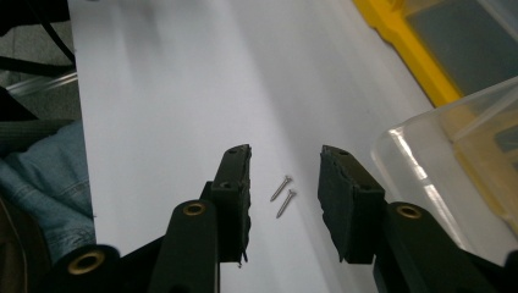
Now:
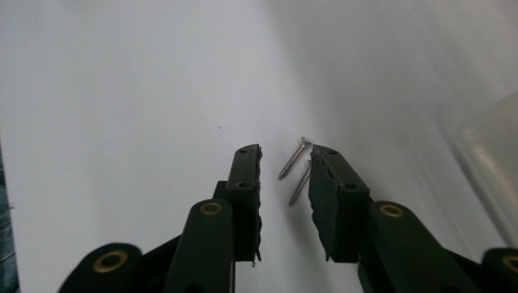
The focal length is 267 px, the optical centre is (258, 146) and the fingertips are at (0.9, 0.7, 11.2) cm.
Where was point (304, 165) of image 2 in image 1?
[287, 193]
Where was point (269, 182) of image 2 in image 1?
[263, 203]
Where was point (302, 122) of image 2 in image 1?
[285, 165]
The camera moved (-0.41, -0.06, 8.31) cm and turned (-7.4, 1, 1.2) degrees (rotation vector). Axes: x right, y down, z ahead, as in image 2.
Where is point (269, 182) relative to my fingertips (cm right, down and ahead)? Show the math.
In image 1: (263, 203)
Lens distortion: small
With the camera's turn undone = (263, 203) rotated by (7.4, -1, -1.2) degrees = (259, 168)
Parallax in y = 168 - 182 = -14 px
Pixels from centre = 168 - 146 = 22 px
Depth = (focal length · move down - pixels from centre · move ahead) / parallax = (267 · (-0.06) - 22 · 8.31) / (-14) = (-16.02 - 182.82) / (-14) = -198.84 / (-14) = 14.2 cm
Right of the camera = (x - centre x) · depth / focal length = (269 - 258) · 14.2 / 267 = 0.6 cm
Down from the camera = (y - centre y) · depth / focal length = (182 - 146) · 14.2 / 267 = 1.9 cm
From the fingertips = (right, down, depth) - fingertips = (0.6, 1.9, 14.2) - (0.9, 0.7, 11.2) = (-0.3, 1.2, 3.0) cm
Between the fingers? no
